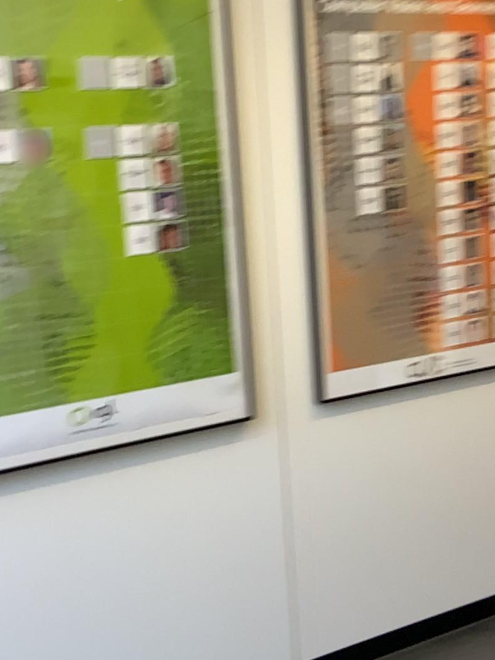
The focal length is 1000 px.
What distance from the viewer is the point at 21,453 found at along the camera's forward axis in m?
2.47

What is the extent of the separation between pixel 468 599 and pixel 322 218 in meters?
1.40

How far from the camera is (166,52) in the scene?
98.8 inches

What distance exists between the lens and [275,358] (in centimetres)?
282

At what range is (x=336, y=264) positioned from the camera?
2.86m

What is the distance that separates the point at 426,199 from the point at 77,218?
1.10 meters

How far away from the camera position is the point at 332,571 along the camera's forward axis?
9.92 ft

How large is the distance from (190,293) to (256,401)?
39 centimetres

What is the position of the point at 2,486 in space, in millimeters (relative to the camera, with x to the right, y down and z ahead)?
(-602, 383, 2483)

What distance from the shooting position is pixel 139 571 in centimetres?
271

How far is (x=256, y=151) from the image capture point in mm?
2694

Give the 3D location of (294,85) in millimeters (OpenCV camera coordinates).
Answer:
(131, -677, 2725)

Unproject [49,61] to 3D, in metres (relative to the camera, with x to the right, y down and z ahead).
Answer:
(-0.48, -0.64, 2.37)

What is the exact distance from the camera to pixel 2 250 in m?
2.38

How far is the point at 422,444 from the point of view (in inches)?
123
